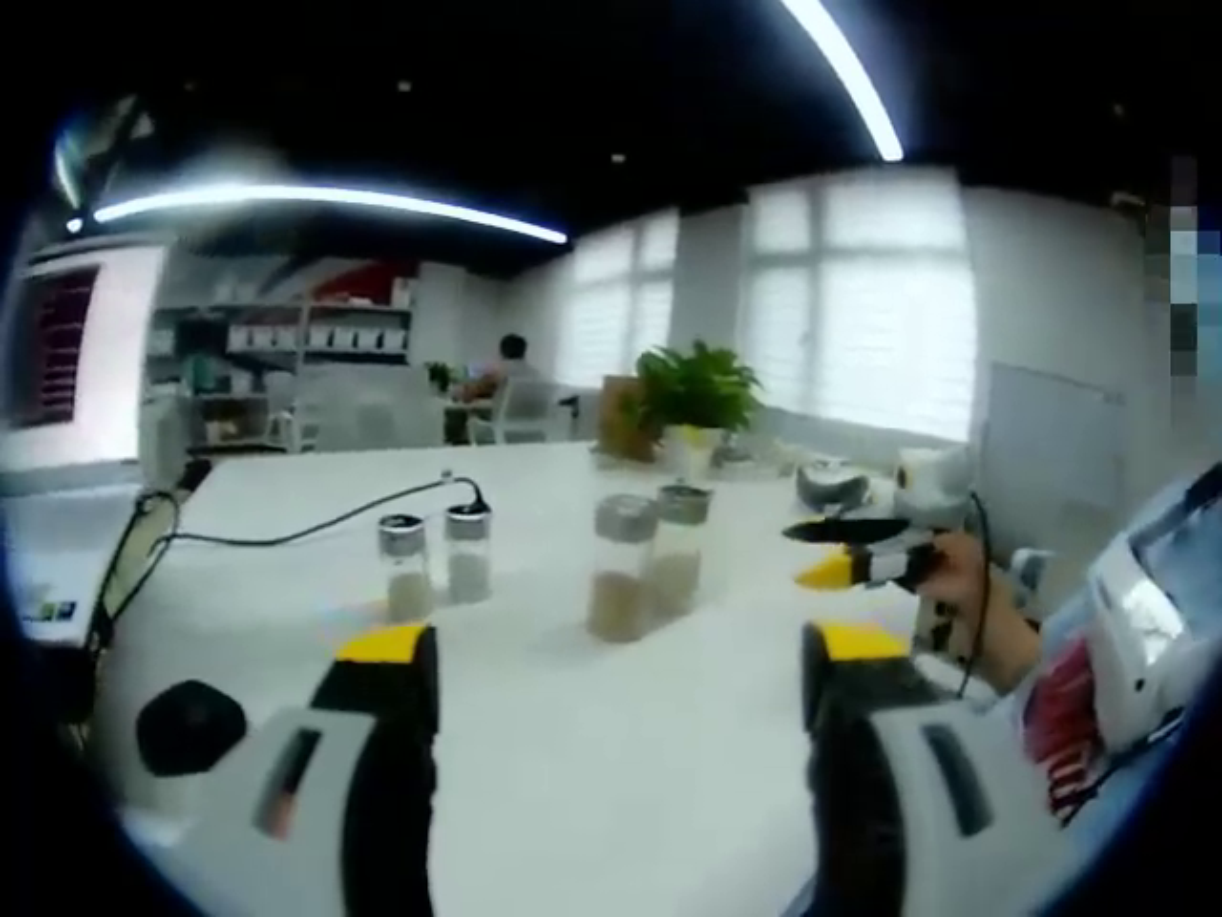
Is the potted plant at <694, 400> small enough across to fit between gripper fingers set to 700 millimeters? -> Yes.
camera frame: the location of the potted plant at <694, 400> relative to the seasoning bottle at <625, 520>, as left/right, up/down, forward/back distances? -> Right 188 millimeters; up 193 millimeters; forward 733 millimeters.
